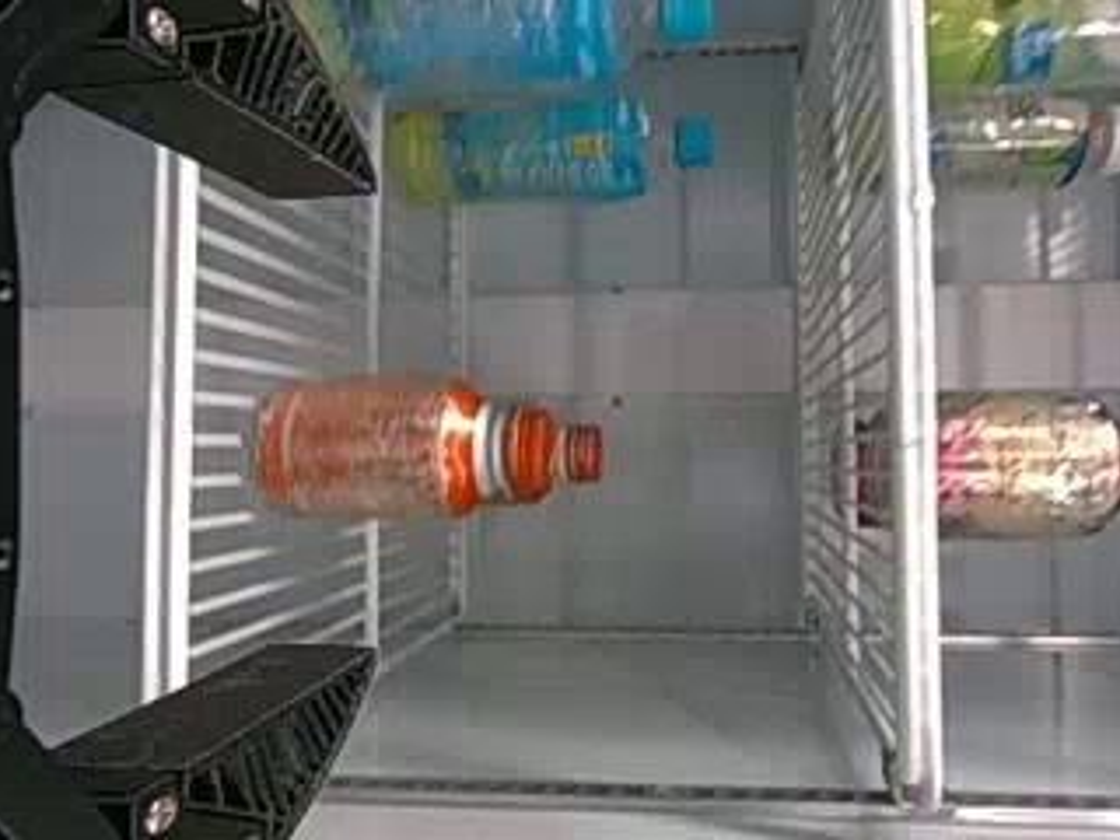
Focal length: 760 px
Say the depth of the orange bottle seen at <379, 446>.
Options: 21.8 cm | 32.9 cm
32.9 cm
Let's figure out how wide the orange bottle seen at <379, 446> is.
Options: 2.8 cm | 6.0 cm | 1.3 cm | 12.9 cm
6.0 cm
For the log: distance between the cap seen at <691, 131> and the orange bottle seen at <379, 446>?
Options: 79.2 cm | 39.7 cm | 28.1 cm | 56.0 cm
28.1 cm
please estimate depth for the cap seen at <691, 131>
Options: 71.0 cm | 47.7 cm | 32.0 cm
47.7 cm
